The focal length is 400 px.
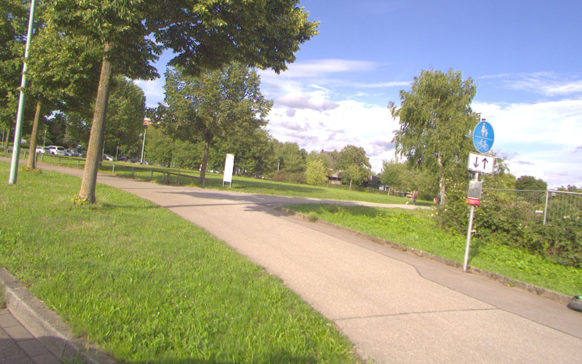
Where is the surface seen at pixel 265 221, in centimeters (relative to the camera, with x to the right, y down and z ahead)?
(-74, 107, 1138)

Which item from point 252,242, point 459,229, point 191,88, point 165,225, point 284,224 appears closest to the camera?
point 252,242

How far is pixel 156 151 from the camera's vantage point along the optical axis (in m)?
68.7

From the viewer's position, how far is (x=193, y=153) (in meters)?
62.6

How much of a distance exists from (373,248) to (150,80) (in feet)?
20.1

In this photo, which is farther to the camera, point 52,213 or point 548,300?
point 52,213

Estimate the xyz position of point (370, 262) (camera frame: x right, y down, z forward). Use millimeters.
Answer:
(1460, 1440, 7564)

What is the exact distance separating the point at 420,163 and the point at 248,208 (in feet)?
81.5

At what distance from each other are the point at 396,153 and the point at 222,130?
1684 centimetres

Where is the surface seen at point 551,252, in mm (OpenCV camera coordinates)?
(7134, 1851, 11501)

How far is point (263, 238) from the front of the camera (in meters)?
8.61

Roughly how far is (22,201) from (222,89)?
14.6m

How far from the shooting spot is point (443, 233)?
1435cm

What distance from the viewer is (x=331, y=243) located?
29.8ft

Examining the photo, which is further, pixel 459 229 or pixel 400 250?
pixel 459 229

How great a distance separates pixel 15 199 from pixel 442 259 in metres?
9.87

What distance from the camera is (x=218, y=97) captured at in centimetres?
2151

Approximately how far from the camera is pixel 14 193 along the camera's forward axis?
34.5 feet

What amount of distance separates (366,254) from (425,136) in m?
26.5

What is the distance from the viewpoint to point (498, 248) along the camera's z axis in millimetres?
11916

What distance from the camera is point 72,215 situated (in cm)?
803

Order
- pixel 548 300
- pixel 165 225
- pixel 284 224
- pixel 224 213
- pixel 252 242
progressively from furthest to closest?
1. pixel 224 213
2. pixel 284 224
3. pixel 165 225
4. pixel 252 242
5. pixel 548 300

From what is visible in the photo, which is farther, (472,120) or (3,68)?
(472,120)
